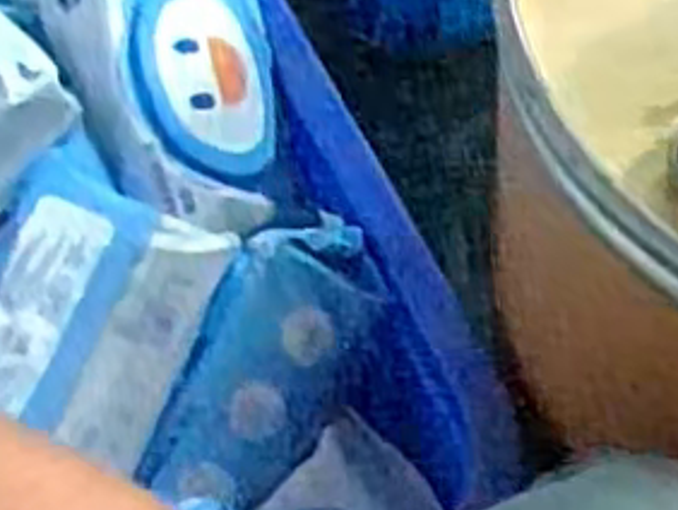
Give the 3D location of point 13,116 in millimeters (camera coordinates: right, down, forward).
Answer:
(-157, -66, 740)

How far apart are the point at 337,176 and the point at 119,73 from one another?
12.7cm

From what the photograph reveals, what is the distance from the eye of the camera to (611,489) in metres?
0.485

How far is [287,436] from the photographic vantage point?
717mm

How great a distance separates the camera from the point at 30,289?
27.93 inches

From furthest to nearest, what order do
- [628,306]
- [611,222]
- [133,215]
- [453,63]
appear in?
[453,63], [133,215], [628,306], [611,222]

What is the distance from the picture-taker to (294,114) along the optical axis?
808 mm

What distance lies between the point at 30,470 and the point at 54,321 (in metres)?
0.294

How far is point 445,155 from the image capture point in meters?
1.357

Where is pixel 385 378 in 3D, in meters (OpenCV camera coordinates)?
(0.023, 0.060, 0.715)

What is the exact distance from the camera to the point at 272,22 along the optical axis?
0.844 m

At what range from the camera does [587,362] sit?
2.243 feet

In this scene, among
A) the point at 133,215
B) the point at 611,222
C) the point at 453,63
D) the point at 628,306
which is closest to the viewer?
the point at 611,222

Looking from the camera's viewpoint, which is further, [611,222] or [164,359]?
[164,359]

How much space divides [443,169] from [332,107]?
56.2cm

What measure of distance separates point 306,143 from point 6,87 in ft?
0.519

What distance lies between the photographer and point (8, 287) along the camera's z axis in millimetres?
714

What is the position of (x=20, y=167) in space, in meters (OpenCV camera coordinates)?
(-0.156, -0.042, 0.747)

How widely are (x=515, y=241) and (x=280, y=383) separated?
136mm

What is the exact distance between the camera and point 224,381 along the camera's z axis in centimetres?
72.0

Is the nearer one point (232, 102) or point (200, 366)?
point (200, 366)

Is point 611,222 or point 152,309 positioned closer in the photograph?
point 611,222

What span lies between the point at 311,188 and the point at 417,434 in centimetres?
15.9
